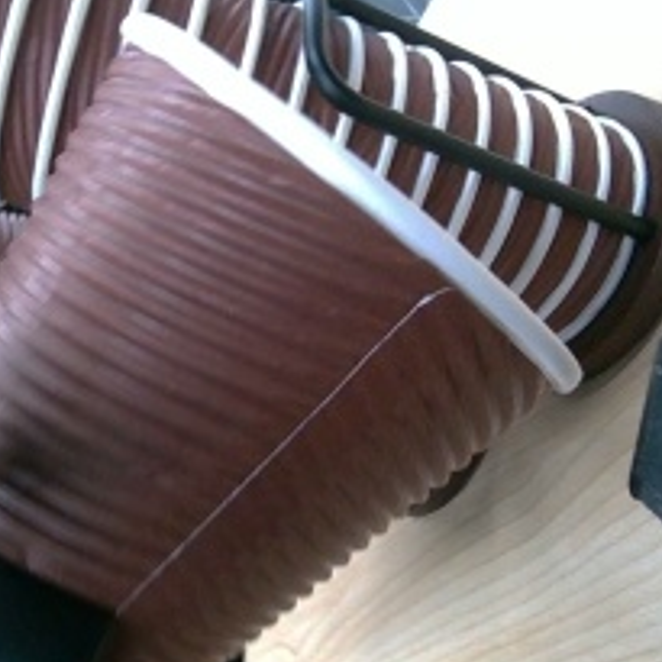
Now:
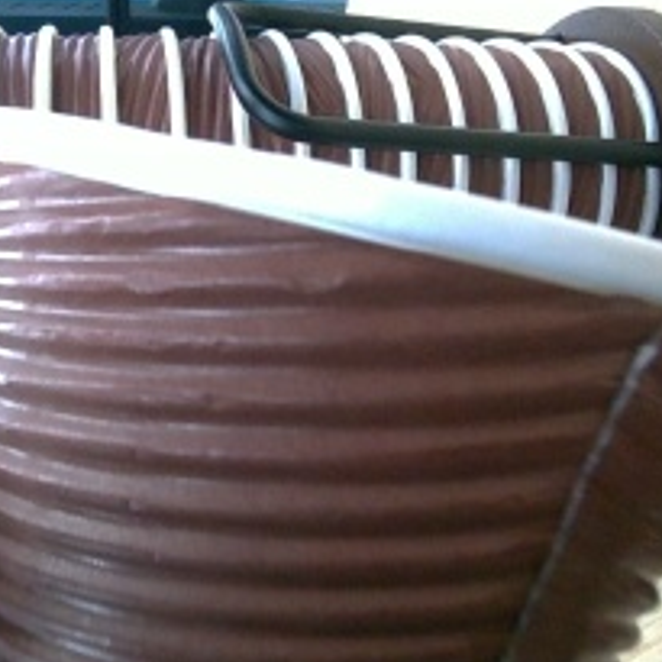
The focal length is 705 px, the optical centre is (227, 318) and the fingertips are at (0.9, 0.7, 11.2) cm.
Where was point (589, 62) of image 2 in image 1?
[606, 135]
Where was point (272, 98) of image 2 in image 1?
[335, 70]
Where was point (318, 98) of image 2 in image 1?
[371, 84]
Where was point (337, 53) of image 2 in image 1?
[399, 54]
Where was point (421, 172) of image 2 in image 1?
[438, 175]
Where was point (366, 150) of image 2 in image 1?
[399, 140]
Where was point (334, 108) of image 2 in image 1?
[382, 96]
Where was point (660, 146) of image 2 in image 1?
[640, 221]
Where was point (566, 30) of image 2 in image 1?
[597, 104]
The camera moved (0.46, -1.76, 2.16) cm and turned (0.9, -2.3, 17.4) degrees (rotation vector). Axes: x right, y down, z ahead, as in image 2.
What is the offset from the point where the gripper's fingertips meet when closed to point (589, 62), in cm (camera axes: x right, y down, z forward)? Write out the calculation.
Match in image 1: (606, 135)
Lens distortion: small, but the shift is too small to rely on once the turn is undone
Depth by eye: about 19.1 cm
Right of the camera = (x - centre x) * depth / focal length = (589 - 227) * 19.1 / 705 = 9.8 cm
Down from the camera = (y - centre y) * depth / focal length = (62 - 318) * 19.1 / 705 = -6.9 cm
From the fingertips = (right, down, depth) - fingertips = (9.8, -6.9, 19.1) - (0.9, 0.7, 11.2) = (8.9, -7.6, 7.9) cm
Between the fingers? no
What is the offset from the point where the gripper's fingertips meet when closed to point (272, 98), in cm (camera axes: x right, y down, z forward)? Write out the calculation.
Match in image 1: (335, 70)
Lens distortion: small
Without the rotation = (335, 70) rotated by (-0.9, 2.3, -17.4) degrees = (285, 56)
Disparity in y = 56 - 98 = -42 px
Pixels from centre = 56 - 318 = -262 px
Depth = (focal length * move down - pixels from centre * move ahead) / disparity = (705 * (-1.76) - (-262) * 2.16) / (-42) = (-1240.8 - (-565.92)) / (-42) = -674.88 / (-42) = 16.1 cm
Right of the camera = (x - centre x) * depth / focal length = (272 - 227) * 16.1 / 705 = 1.0 cm
Down from the camera = (y - centre y) * depth / focal length = (98 - 318) * 16.1 / 705 = -5.0 cm
From the fingertips = (right, down, depth) - fingertips = (1.0, -5.0, 16.1) - (0.9, 0.7, 11.2) = (0.1, -5.7, 4.9) cm
Between the fingers? no
